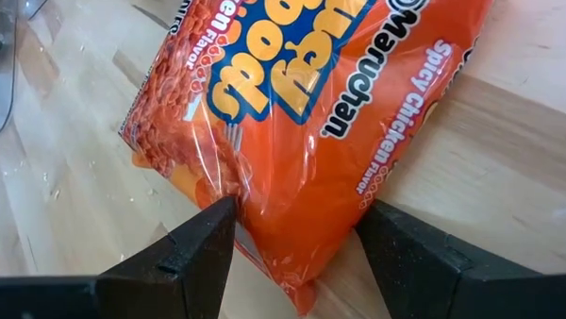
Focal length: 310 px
Depth of pixel (475, 191) from the viewer? About 87 mm from the camera.
the depth at pixel (545, 172)? It's about 80 mm away.
Report the depth value at pixel (421, 154). Depth: 95 mm.
please estimate depth for pixel (369, 57) About 85 mm.
What's the 3D distance pixel (364, 45) to pixel (369, 57)? About 3 mm.
Taking 40 mm as the threshold, is pixel (203, 224) beyond it from the camera? True or false? True
Along the viewing direction, how far away is pixel (364, 45)? About 85 mm from the camera.
Tell me the distance from the viewpoint to pixel (441, 310). 67 mm.
